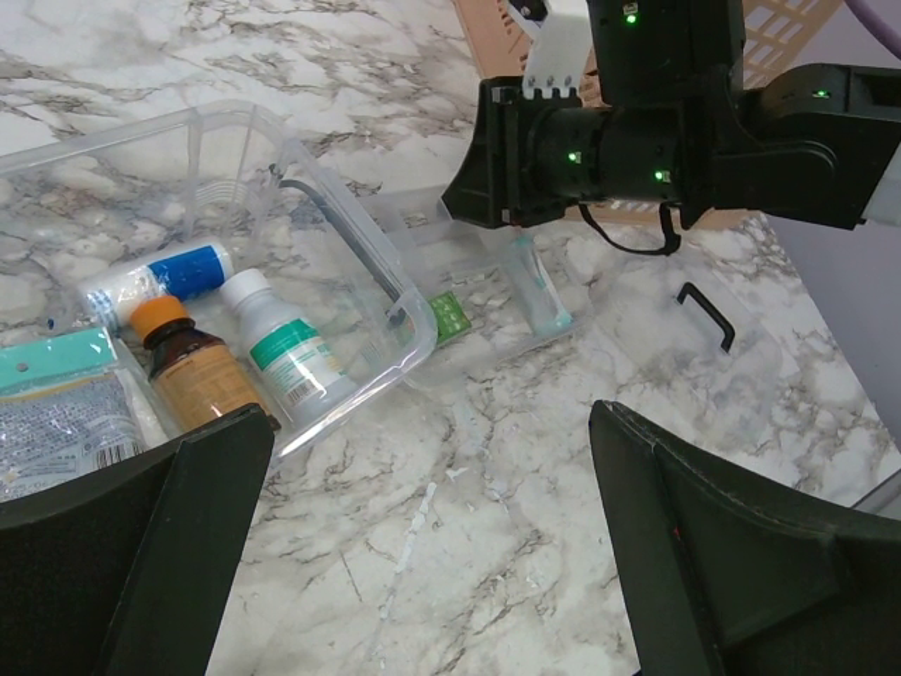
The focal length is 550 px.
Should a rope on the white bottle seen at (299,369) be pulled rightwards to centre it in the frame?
yes
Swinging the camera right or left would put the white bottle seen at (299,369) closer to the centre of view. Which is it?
left
